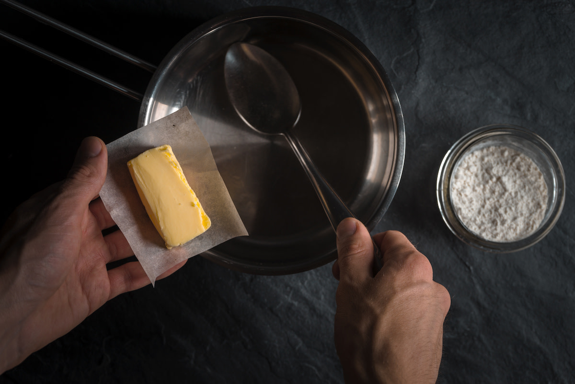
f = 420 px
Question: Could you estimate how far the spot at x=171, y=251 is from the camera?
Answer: approx. 34.3cm

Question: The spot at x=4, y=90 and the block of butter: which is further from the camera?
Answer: the spot at x=4, y=90

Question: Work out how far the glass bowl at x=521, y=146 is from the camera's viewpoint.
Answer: approx. 39.5cm

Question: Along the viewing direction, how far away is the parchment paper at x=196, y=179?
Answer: approx. 35.3cm

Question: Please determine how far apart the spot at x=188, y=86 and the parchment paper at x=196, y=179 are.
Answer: approx. 8.8cm

